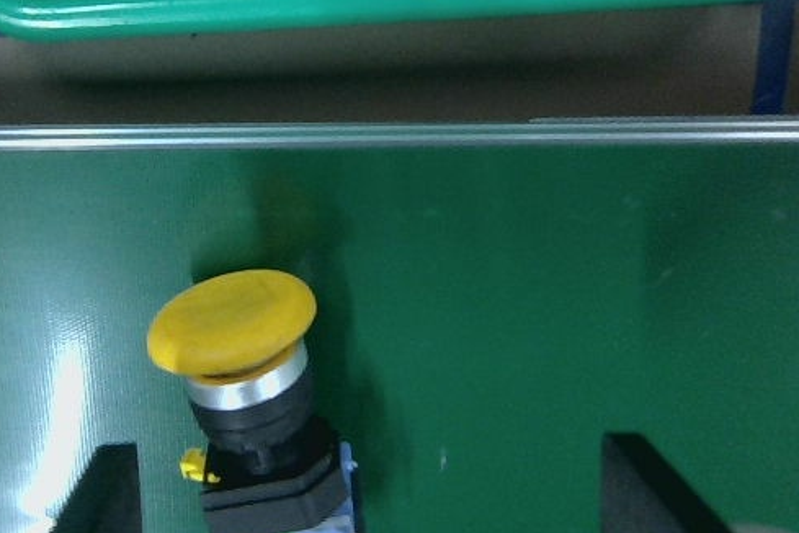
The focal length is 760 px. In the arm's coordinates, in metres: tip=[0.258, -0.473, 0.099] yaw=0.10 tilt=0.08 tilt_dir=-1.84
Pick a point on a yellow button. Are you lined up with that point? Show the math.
Yellow button: at (234, 321)
Spot straight below the gripper: (359, 383)
Error right in the image ≈ -0.029 m
Error up in the image ≈ 0.024 m
Image right, in the arm's axes = (cos(yaw), sin(yaw)) = (cos(0.10), sin(0.10)) = (0.995, 0.100)
Image up, in the arm's axes = (-sin(yaw), cos(yaw)) = (-0.100, 0.995)
Move = error right × image right + error up × image up = -0.029 × (0.995, 0.100) + 0.024 × (-0.100, 0.995) = (-0.031, 0.021) m
Target = tip + move = (0.258, -0.473) + (-0.031, 0.021) = (0.227, -0.452) m
Length of the move = √((-0.031)² + 0.021²) = 0.037 m
Lined up (within 0.02 m)? 0.037 ≥ 0.02, so no
